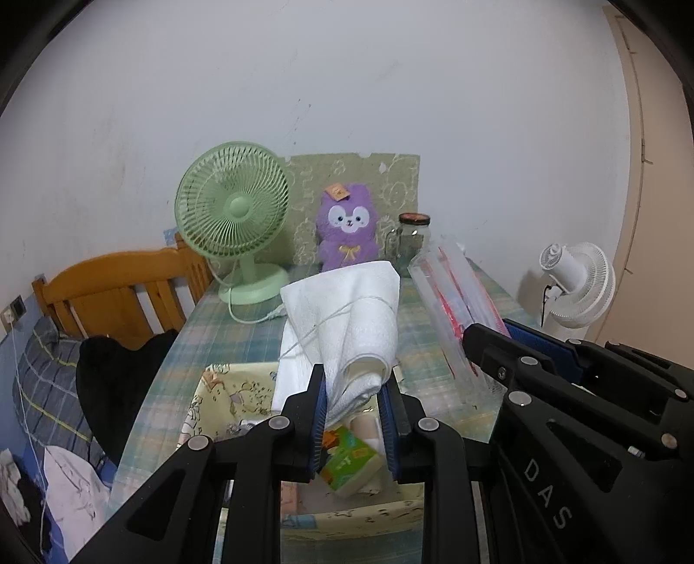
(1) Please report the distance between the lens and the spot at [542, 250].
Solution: approx. 75.1 cm
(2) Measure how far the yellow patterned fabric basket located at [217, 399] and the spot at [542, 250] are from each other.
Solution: approx. 100.5 cm
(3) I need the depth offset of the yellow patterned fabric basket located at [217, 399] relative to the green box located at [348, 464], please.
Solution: approx. 3.5 cm
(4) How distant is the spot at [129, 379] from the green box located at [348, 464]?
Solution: approx. 74.8 cm
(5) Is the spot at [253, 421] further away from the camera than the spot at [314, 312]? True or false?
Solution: true
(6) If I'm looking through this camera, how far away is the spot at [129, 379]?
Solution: approx. 56.3 cm
